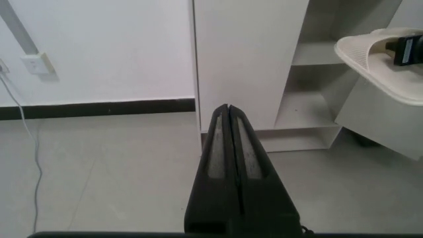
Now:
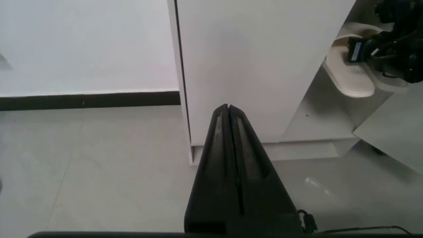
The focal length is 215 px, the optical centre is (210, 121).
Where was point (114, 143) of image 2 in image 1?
[134, 141]
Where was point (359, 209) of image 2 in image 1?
[346, 188]
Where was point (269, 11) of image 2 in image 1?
[252, 20]
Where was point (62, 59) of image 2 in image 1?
[99, 72]
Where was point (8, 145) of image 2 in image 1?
[47, 144]
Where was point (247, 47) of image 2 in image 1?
[240, 45]
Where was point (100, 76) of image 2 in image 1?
[126, 86]
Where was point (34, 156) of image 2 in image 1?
[68, 152]
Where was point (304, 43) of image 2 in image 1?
[278, 42]
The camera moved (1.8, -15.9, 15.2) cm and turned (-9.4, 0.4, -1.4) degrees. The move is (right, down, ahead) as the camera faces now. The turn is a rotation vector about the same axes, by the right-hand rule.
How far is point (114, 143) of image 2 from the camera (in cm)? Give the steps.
Match in image 1: (134, 141)
Lens distortion: small
With the camera's turn undone = (134, 141) rotated by (9.4, -0.4, 1.4) degrees = (132, 104)
Parallax in y = 104 - 143 = -39 px
Pixels from centre = 104 - 121 = -17 px
Depth = (focal length * move down - pixels from centre * move ahead) / parallax = (215 * (-15.9) - (-17) * 15.2) / (-39) = (-3418.5 - (-258.4)) / (-39) = -3160.1 / (-39) = 81.0 cm
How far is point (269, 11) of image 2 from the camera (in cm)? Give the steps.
Match in image 1: (252, 20)
Lens distortion: small
With the camera's turn undone = (252, 20) rotated by (9.4, -0.4, 1.4) degrees = (258, -26)
Parallax in y = -26 - 11 = -37 px
Pixels from centre = -26 - 121 = -147 px
Depth = (focal length * move down - pixels from centre * move ahead) / parallax = (215 * (-15.9) - (-147) * 15.2) / (-37) = (-3418.5 - (-2234.4)) / (-37) = -1184.1 / (-37) = 32.0 cm
